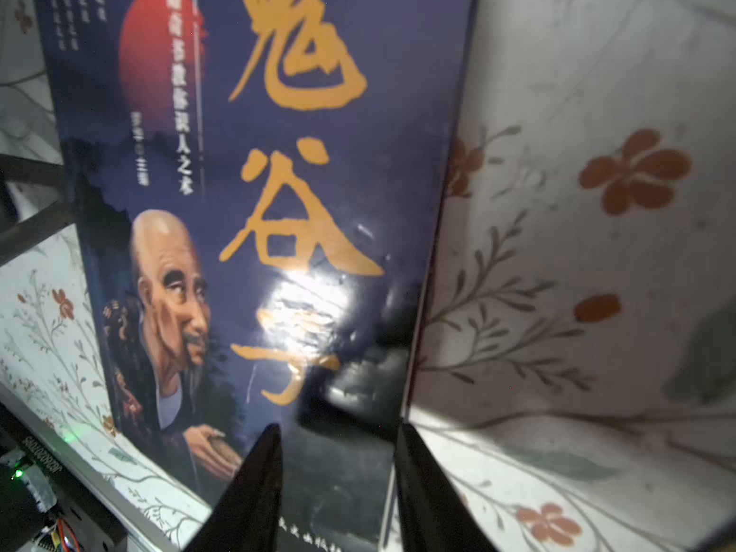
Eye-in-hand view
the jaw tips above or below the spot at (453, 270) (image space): below
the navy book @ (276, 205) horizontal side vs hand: left
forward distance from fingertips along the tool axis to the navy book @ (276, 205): 0.8 inches
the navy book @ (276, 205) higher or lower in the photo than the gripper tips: higher
